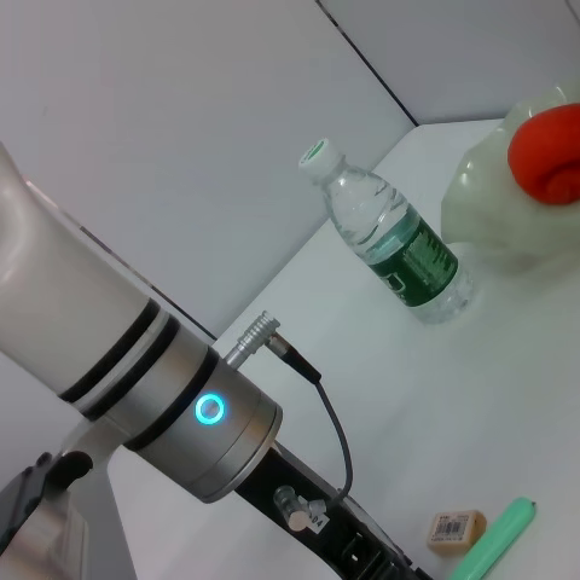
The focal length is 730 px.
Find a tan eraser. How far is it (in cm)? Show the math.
Location: (456, 529)
Endpoints: (429, 533), (482, 533)
Size in pixels = 482 - 429 = 53 px
Actual size ≈ 3.3 cm
Depth = focal length * actual size / size in pixels = 730 * 3.3 / 53 = 45.5 cm
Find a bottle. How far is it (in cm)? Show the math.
Location: (394, 235)
Endpoints: (308, 150), (461, 310)
Size in pixels = sqrt((461 - 308)^2 + (310 - 150)^2) = 221 px
Actual size ≈ 18.2 cm
Depth = focal length * actual size / size in pixels = 730 * 18.2 / 221 = 60.1 cm
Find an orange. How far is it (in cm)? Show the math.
Location: (560, 146)
Endpoints: (547, 111), (578, 201)
Size in pixels = sqrt((578 - 547)^2 + (201 - 111)^2) = 95 px
Actual size ≈ 7.8 cm
Depth = focal length * actual size / size in pixels = 730 * 7.8 / 95 = 59.9 cm
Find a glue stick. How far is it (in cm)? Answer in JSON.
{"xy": [494, 540], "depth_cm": 41.0}
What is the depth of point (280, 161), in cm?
96.8
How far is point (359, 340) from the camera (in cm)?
70.2
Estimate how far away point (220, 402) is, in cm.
35.7
